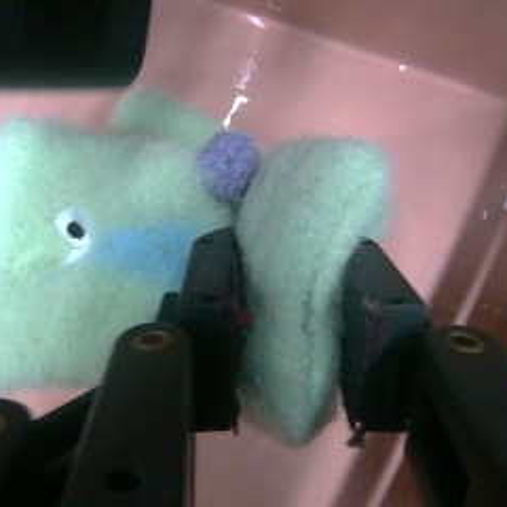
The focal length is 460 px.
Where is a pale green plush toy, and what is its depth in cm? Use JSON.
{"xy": [66, 275], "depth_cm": 9.6}
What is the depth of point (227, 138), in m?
0.092
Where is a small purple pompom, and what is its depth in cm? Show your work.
Position in the image: (229, 165)
Endpoints: (212, 195), (240, 133)
Apparent span = √((240 − 212)² + (195 − 133)²) = 68 px
Physical span ≈ 1.4 cm
Distance = focal length × physical span ÷ apparent span = 460 × 1.4 ÷ 68 = 9.5 cm
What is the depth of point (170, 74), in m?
0.160
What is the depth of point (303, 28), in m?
0.151
